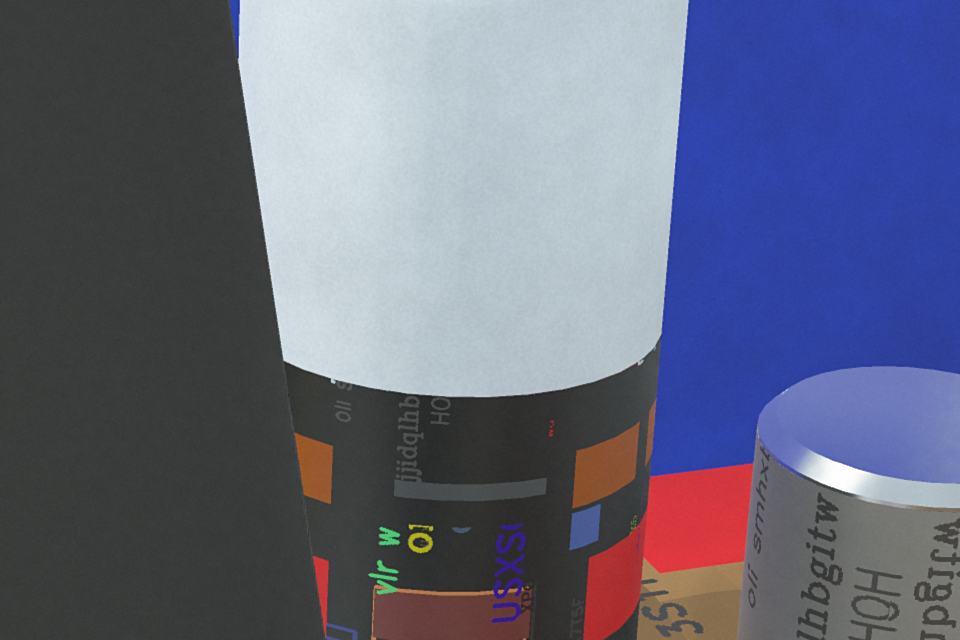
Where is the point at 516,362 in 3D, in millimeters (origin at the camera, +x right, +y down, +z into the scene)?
(7, 8, 562)

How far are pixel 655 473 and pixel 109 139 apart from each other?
88.1 cm

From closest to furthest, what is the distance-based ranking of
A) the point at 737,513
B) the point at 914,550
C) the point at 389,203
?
the point at 389,203 → the point at 914,550 → the point at 737,513

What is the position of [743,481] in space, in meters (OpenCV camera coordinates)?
(0.081, 0.050, 0.904)

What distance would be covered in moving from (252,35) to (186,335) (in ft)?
0.900

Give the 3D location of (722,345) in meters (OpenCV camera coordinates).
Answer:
(0.095, 0.010, 1.151)

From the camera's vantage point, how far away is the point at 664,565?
0.847 m

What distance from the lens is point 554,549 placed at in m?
0.582

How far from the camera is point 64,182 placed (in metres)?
0.279

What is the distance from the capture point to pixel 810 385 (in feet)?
2.274

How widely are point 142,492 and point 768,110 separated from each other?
2.768 ft

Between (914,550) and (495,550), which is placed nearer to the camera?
(495,550)

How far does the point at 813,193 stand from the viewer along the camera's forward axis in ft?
3.781

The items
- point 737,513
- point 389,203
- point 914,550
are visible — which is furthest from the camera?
point 737,513

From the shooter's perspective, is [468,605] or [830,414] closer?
[468,605]

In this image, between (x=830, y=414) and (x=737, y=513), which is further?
(x=737, y=513)

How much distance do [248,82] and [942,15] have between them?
640 millimetres

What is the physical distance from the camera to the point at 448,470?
0.568 m

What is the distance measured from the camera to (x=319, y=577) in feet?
1.918

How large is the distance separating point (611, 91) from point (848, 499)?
140 millimetres

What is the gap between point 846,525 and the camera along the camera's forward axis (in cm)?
65.1

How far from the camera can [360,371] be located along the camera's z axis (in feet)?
1.852

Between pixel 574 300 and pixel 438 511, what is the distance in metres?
0.049
